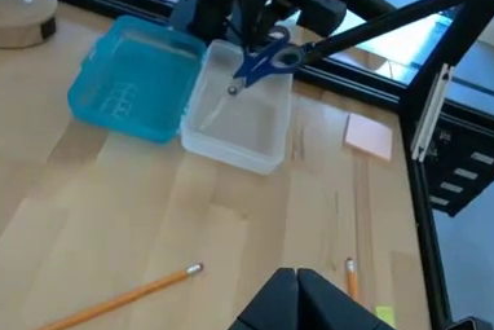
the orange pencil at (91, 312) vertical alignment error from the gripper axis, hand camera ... down: 155mm
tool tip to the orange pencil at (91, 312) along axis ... 230mm
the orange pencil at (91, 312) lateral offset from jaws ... left: 162mm
